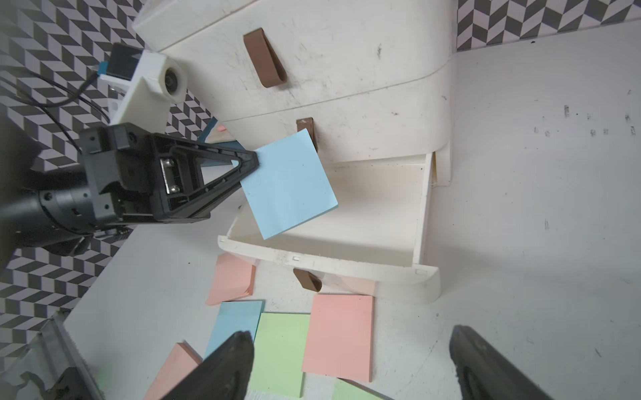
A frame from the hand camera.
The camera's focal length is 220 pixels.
Checking: how far is the spot at (527,382) from my camera right now (m)? Just the number.

0.063

Is the gap between the camera and the spot at (425,101) smaller than 0.088 m? Return a boolean.

false

How far into the scene is the spot at (194,52), counting from the camera (m)? Just the number.

0.206

For this photo, is the spot at (578,310) or the spot at (302,297) closer to the camera?

spot at (578,310)

In the actual world, the spot at (194,52) is how far from the spot at (337,121) (m)? Just the number.

0.144

Give me the depth of the spot at (337,121). Report lengths in m. Just the number.

0.224

Where along the depth axis is the spot at (539,105), counting from the camera (m)? Just the number.

0.290

